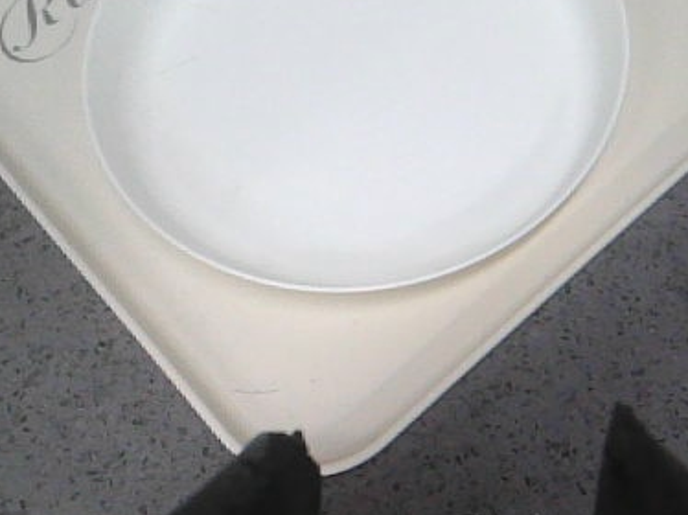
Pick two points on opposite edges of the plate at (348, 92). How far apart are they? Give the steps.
Physical size ≈ 18.0 cm
Edge pixels: (85, 91), (622, 91)
Size in pixels = 622 − 85 = 537 px
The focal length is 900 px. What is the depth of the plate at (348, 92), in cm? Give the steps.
Distance from the camera = focal length × physical size / size in pixels = 900 × 18.0 / 537 = 30.2 cm
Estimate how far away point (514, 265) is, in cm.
29.4
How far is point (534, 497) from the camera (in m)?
0.27
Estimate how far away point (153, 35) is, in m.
0.33
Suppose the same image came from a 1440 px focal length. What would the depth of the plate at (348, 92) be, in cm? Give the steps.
Distance from the camera = focal length × physical size / size in pixels = 1440 × 18.0 / 537 = 48.3 cm
